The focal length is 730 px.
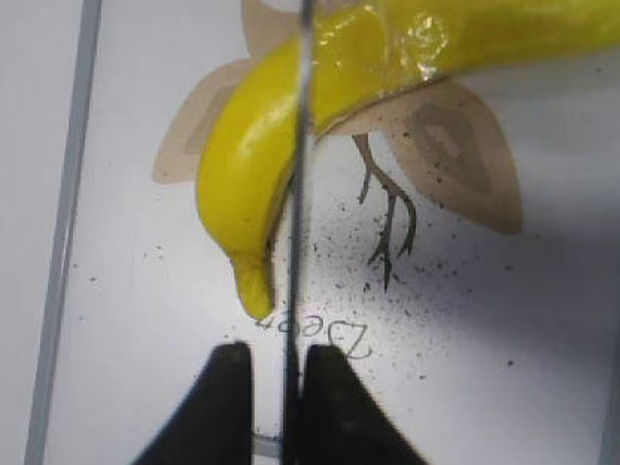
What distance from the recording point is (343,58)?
0.243 meters

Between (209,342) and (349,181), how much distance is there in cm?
8.4

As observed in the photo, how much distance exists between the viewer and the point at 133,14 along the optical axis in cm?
28.6

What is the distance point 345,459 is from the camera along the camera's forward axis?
0.279 ft

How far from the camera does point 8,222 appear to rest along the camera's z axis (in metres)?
0.305

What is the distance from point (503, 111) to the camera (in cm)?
26.8

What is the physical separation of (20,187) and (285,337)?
0.424 ft

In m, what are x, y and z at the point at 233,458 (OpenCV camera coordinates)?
(-0.009, 0.027, 0.088)

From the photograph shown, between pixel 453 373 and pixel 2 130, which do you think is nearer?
pixel 453 373

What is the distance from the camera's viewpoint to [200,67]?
0.284 m

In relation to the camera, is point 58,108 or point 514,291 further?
point 58,108

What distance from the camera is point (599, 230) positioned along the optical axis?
0.266 meters

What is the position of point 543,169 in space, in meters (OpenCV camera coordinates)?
(0.083, -0.023, 0.267)

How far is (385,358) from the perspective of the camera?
0.279m

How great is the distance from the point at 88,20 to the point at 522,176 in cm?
17.9

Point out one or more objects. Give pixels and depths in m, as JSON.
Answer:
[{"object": "banana", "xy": [453, 14], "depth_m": 0.237}]

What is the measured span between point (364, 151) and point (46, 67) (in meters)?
0.137
